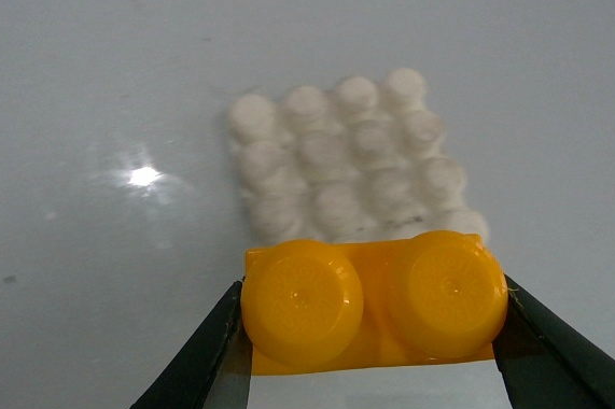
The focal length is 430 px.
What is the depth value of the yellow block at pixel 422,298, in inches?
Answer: 3.4 in.
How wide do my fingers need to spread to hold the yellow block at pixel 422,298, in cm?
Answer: 2.7 cm.
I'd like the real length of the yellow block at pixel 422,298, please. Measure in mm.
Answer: 53 mm.
